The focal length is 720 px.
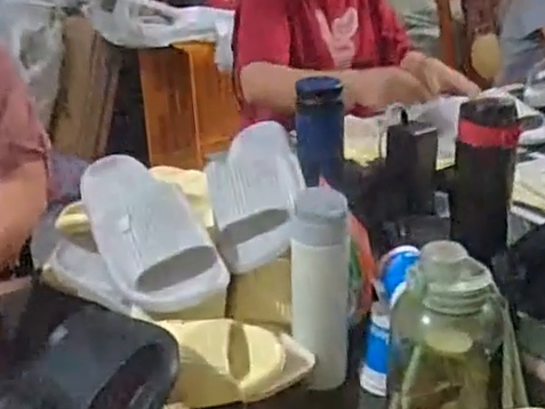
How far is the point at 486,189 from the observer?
30.09 inches

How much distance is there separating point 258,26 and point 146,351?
93.1 cm

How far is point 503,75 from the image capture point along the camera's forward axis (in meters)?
2.01

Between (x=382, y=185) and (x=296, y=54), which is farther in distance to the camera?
(x=296, y=54)

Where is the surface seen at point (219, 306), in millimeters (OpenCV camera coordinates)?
(-58, 113, 798)

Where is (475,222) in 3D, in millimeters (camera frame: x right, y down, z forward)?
(219, 19, 774)

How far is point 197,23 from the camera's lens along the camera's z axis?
287.5 cm

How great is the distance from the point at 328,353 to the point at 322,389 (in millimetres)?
40

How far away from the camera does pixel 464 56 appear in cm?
234.1

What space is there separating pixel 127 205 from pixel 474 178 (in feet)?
1.27

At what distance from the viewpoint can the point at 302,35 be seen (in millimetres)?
1441

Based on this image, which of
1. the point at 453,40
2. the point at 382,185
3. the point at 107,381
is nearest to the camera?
the point at 107,381

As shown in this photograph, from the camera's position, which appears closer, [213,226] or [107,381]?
[107,381]

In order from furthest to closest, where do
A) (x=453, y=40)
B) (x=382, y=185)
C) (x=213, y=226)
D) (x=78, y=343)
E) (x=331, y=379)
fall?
(x=453, y=40) > (x=382, y=185) > (x=213, y=226) > (x=331, y=379) > (x=78, y=343)

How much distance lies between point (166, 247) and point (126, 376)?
20.0 cm

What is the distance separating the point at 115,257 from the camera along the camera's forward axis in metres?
0.81

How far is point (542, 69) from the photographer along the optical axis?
5.213ft

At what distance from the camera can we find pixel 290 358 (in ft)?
2.57

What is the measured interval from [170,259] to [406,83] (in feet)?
1.80

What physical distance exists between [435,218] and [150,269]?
395 millimetres

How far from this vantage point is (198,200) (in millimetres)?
898

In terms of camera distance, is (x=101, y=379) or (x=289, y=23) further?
(x=289, y=23)

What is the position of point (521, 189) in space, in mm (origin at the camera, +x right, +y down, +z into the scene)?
(383, -24, 1102)
